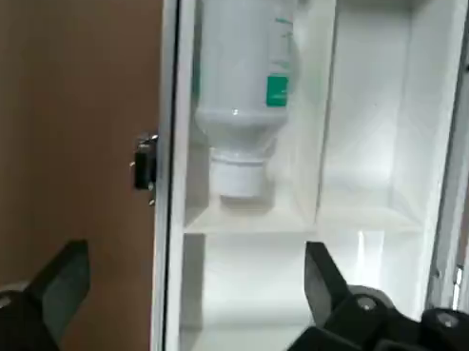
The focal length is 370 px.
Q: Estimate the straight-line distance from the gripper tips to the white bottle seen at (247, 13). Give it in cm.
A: Close to 10.3 cm.
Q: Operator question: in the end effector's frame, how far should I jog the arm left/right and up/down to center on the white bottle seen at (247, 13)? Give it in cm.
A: Move the gripper 2.1 cm right and 9.9 cm up.
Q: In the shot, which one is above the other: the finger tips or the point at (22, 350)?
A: In the shot, the finger tips are above the point at (22, 350).
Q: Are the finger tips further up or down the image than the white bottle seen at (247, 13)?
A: The finger tips are further down in the image.
